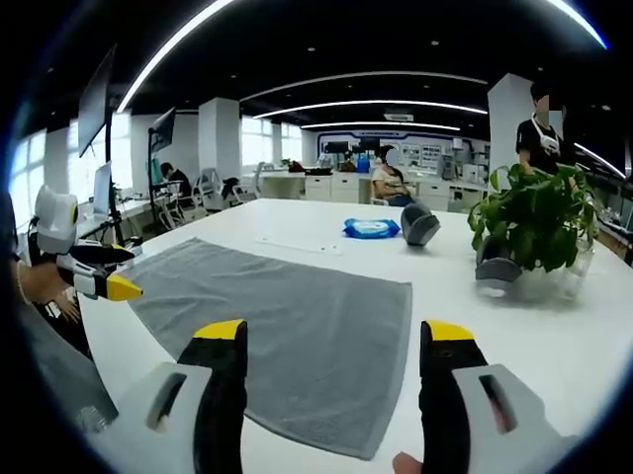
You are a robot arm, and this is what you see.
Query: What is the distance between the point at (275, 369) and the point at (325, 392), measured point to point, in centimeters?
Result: approximately 7.1 centimeters
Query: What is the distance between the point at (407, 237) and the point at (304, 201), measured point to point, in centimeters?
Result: approximately 73.9 centimeters
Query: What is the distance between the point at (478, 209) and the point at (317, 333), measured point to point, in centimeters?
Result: approximately 52.3 centimeters
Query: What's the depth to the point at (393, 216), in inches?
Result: approximately 33.9 inches
